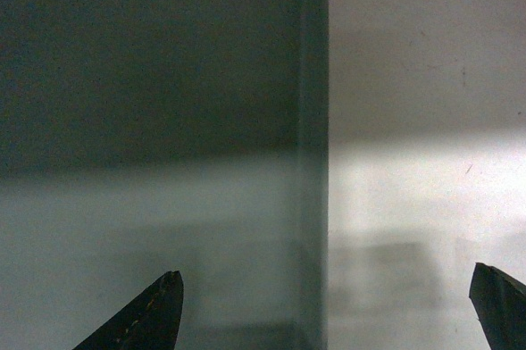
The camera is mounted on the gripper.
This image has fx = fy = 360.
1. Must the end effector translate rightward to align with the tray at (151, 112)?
Nope.
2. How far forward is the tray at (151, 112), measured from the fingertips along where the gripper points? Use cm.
5.2 cm.
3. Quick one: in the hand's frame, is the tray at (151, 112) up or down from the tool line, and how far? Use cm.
3.3 cm up.
